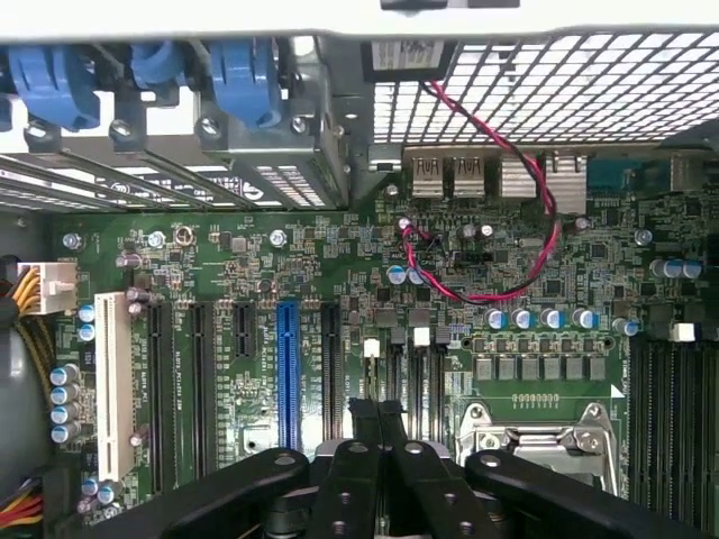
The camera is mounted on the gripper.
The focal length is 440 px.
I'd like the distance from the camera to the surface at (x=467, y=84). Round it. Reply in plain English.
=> In this image, the depth of the surface at (x=467, y=84) is roughly 0.11 metres.
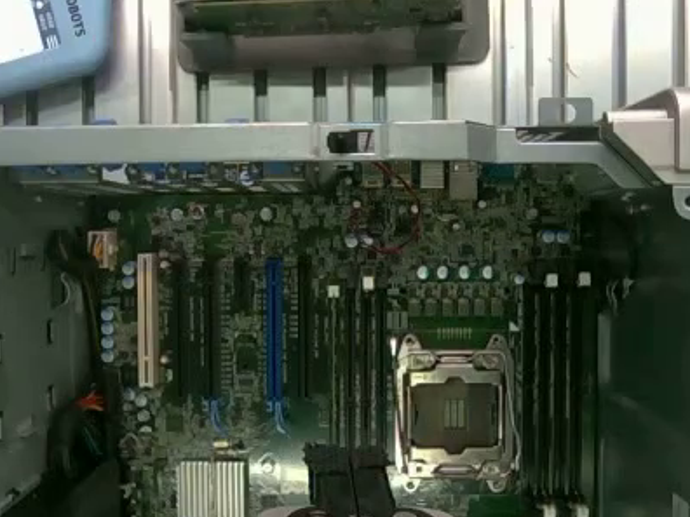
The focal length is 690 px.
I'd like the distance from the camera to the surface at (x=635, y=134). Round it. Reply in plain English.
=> In this image, the depth of the surface at (x=635, y=134) is roughly 0.34 metres.
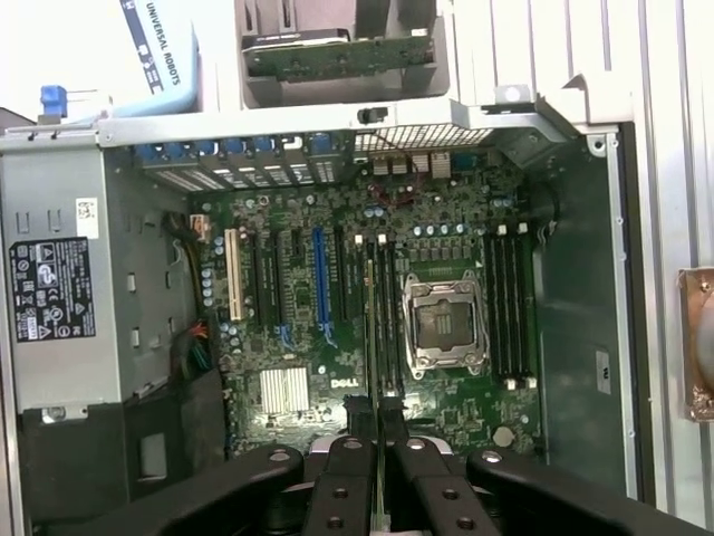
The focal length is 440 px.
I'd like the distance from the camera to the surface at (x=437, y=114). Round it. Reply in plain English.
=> In this image, the depth of the surface at (x=437, y=114) is roughly 0.28 metres.
